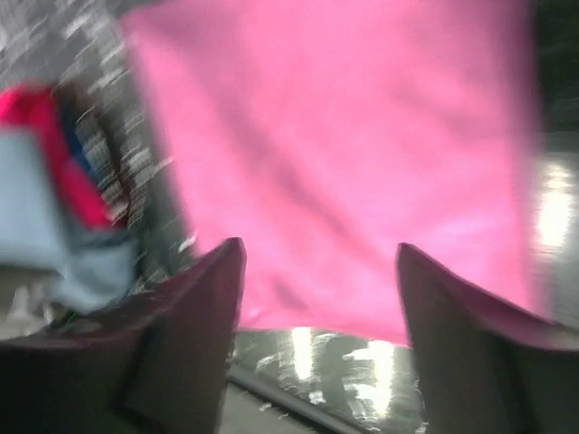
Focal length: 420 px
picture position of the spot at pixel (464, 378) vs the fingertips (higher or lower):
lower
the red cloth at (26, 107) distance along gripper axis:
8.9 inches
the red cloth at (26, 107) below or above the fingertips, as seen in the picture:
above
